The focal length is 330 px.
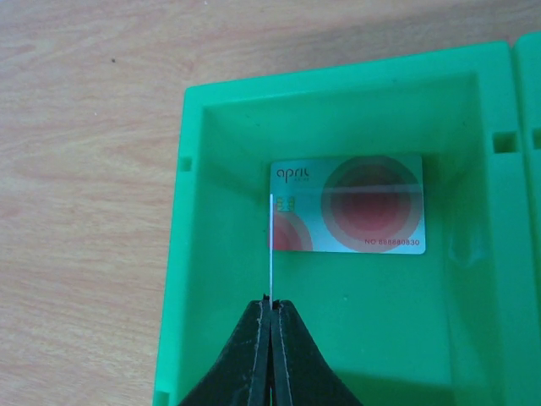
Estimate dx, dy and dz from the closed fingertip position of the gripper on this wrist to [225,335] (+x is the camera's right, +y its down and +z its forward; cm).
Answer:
(-2.0, 2.6, 5.3)

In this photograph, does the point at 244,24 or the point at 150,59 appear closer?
the point at 244,24

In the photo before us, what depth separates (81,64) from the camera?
0.287m

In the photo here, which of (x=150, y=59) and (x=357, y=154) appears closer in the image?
(x=357, y=154)

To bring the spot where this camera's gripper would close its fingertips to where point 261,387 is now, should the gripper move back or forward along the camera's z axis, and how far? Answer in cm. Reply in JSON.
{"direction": "back", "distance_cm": 3.6}

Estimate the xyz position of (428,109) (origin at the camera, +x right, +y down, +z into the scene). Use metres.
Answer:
(0.063, -0.036, 0.130)

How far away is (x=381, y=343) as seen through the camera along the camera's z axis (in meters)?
0.166

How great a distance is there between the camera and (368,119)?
0.469ft

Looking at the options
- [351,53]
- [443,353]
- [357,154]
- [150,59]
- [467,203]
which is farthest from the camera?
[150,59]

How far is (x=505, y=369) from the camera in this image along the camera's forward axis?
8.9cm

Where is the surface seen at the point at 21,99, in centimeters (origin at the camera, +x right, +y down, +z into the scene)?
(-22.8, -9.4, 30.4)

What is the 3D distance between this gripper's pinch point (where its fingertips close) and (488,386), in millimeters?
73

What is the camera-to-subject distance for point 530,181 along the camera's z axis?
0.095 metres

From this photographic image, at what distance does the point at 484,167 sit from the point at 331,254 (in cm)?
9.6

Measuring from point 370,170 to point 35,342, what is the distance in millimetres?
263

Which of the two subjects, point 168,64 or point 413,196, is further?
point 168,64

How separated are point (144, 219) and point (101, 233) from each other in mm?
38

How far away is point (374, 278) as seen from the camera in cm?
17.4

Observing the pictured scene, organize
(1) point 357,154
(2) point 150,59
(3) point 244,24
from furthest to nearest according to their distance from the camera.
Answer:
(2) point 150,59 → (3) point 244,24 → (1) point 357,154

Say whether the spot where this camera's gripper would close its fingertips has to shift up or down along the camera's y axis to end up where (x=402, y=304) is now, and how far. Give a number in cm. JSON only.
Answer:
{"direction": "down", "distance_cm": 1.8}

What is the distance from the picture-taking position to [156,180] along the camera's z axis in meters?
0.235

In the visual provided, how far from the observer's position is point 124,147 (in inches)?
9.90

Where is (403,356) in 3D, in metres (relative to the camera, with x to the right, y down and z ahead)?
(0.067, 0.077, 0.162)

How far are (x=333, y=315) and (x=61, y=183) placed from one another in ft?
0.763

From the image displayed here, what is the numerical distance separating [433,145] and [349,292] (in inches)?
3.41

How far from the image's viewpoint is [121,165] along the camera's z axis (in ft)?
0.815

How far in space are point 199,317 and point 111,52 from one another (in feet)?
0.816
